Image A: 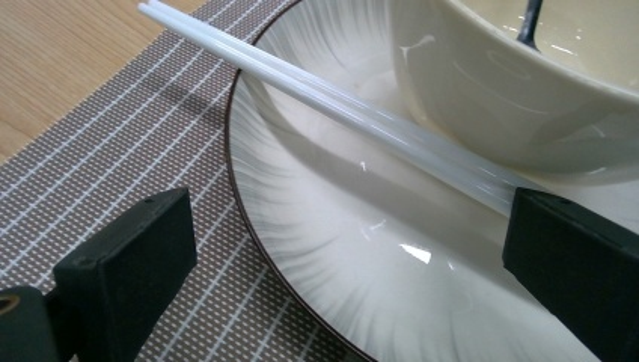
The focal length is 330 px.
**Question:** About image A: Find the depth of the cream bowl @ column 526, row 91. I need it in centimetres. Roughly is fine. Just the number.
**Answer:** 7

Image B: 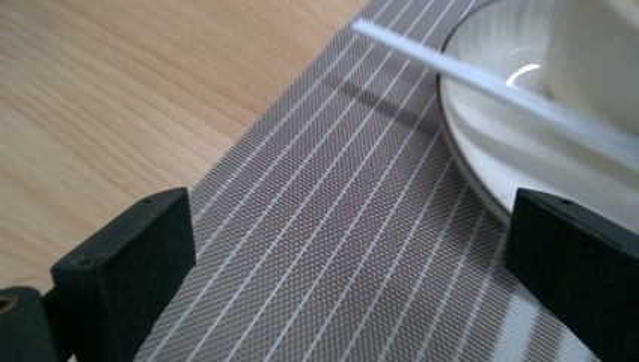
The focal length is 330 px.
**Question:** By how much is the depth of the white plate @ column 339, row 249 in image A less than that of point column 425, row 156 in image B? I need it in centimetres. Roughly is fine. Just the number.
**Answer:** 6

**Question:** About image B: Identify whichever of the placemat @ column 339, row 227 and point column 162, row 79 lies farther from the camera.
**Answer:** point column 162, row 79

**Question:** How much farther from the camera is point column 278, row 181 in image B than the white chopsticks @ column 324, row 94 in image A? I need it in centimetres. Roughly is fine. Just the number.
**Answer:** 5

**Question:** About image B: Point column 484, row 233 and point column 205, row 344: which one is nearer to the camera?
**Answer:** point column 205, row 344

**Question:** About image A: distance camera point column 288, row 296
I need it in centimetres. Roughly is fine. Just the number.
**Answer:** 11

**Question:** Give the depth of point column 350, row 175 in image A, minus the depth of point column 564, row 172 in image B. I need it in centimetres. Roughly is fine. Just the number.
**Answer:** -4

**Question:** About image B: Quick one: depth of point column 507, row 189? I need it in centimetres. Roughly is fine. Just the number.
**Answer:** 16

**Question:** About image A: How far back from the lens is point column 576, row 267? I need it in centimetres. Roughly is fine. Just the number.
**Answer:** 7

